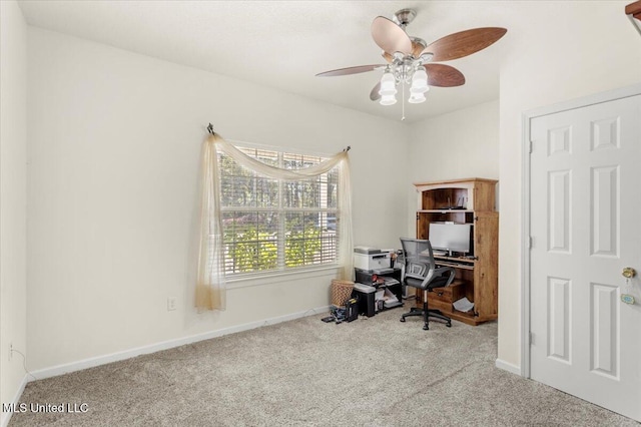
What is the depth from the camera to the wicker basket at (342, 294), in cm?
417.2
